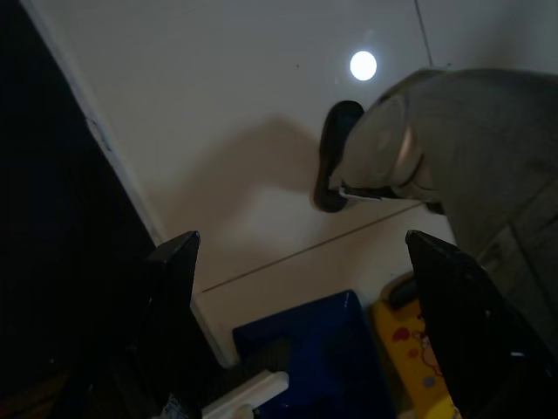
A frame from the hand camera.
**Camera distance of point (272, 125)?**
About 23.3 inches.

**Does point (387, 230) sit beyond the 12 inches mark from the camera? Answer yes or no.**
Yes.

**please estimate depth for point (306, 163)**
About 24.0 inches.

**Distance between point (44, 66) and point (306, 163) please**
About 17.9 inches.

